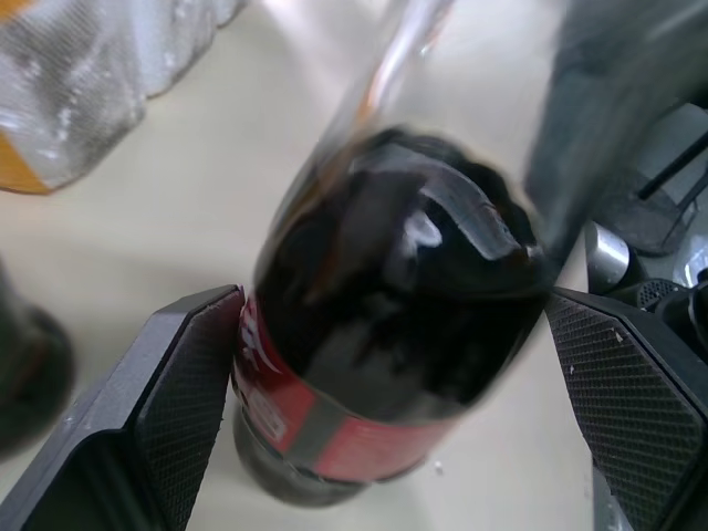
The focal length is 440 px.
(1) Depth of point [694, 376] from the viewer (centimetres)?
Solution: 6 centimeters
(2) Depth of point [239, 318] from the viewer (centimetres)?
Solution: 9 centimeters
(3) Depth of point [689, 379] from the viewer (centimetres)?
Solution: 6 centimeters
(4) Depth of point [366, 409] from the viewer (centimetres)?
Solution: 7 centimeters
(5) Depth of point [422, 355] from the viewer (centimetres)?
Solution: 7 centimeters
